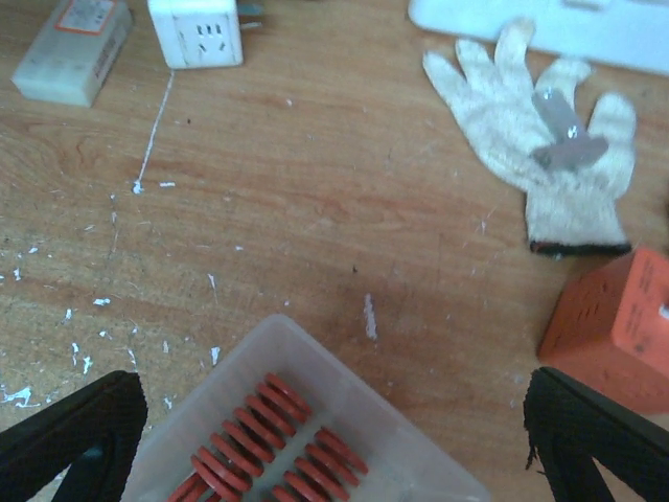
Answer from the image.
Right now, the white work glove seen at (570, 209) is 9.9 in from the gripper tips.
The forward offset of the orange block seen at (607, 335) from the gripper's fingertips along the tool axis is 3.2 in.
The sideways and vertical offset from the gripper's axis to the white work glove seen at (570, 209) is 6.3 in to the right and 1.1 in down.
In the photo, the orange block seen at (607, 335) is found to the right of the gripper.
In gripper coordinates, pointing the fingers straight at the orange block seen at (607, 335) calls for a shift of 5.0 in to the right and 1.8 in down.
